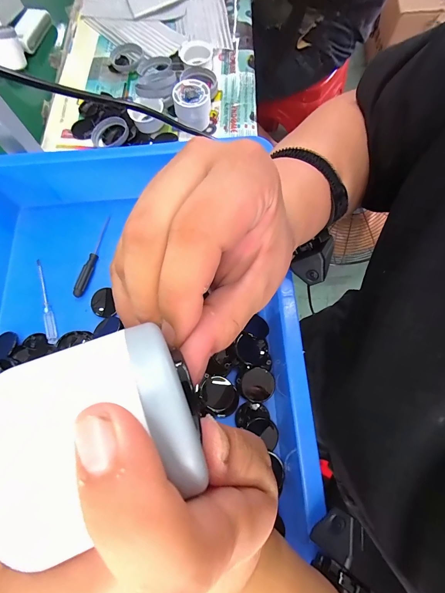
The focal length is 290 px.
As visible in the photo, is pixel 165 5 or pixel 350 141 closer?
pixel 350 141

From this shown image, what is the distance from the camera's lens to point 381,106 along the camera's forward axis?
26.9 centimetres

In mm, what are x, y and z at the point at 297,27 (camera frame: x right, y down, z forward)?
(185, -665, 726)

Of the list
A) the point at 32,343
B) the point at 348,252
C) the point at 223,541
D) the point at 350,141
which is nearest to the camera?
the point at 223,541

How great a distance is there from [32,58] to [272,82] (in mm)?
597

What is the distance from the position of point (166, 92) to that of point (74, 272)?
1.044 feet

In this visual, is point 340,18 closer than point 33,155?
No

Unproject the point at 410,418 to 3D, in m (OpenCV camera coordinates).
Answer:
(0.143, 0.093, 0.223)

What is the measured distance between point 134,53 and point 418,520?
76.5cm

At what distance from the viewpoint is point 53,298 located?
37.8cm

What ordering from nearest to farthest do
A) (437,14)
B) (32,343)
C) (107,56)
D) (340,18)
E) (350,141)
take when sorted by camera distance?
(350,141) < (32,343) < (107,56) < (340,18) < (437,14)

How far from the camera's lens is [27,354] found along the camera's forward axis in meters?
0.345

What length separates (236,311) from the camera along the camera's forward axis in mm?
127

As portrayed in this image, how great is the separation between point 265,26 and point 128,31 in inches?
14.91

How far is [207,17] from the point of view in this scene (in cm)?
54.3

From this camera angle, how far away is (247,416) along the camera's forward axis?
32.2cm

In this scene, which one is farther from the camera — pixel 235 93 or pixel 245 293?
pixel 235 93

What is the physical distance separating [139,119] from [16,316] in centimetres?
33.7

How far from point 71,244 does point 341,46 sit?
2.863 feet

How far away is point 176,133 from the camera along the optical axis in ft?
1.536

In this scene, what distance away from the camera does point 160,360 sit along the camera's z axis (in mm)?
85

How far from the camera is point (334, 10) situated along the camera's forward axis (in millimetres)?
692

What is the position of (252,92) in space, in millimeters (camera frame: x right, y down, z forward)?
(49, -335, 481)
